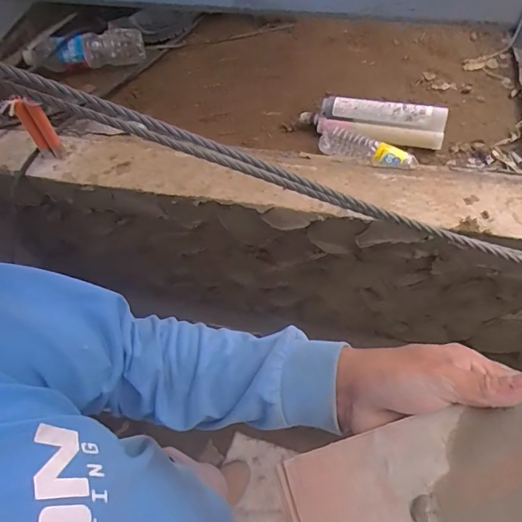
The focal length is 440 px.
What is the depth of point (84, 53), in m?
1.012
